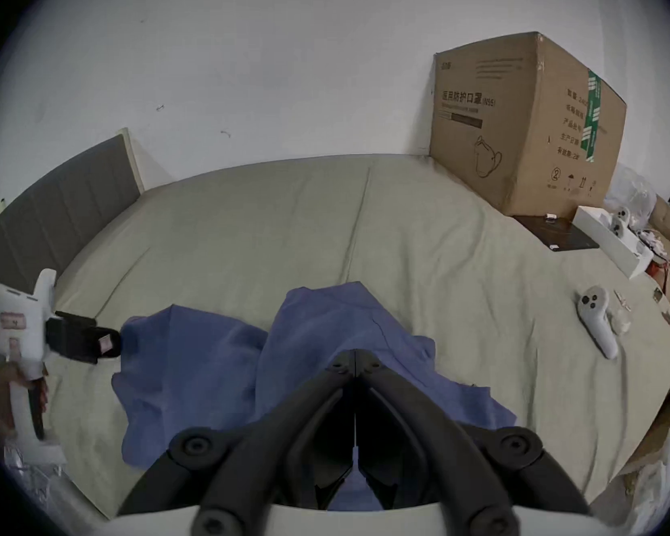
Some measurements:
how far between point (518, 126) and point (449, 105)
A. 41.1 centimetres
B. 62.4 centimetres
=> A
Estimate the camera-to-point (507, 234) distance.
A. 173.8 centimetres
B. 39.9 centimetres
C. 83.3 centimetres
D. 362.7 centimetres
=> B
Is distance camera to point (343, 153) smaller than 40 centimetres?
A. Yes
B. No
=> B
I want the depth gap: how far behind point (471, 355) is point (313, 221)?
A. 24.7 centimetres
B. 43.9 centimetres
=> A
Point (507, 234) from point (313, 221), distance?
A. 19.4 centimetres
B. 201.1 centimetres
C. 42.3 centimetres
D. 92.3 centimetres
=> C
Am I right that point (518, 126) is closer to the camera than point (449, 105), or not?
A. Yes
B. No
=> A
